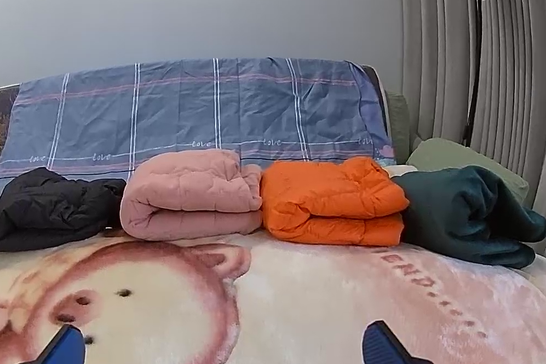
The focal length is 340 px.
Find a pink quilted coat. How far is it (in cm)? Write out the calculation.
Location: (193, 195)
Edge pixels: (121, 199), (259, 191)
Span in pixels = √((259 − 121)² + (199 − 191)²) = 138 px
Actual span ≈ 19.9 cm
Distance from the camera = focal length × actual span / span in pixels = 340 × 19.9 / 138 = 49.0 cm
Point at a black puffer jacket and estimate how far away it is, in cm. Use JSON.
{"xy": [50, 208], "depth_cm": 45.6}
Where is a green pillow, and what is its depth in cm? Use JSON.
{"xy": [452, 153], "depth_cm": 96.1}
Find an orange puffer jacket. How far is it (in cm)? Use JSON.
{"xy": [332, 200], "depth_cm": 44.7}
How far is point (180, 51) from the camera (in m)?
1.238
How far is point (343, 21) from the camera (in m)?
1.263
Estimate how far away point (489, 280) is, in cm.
33.2
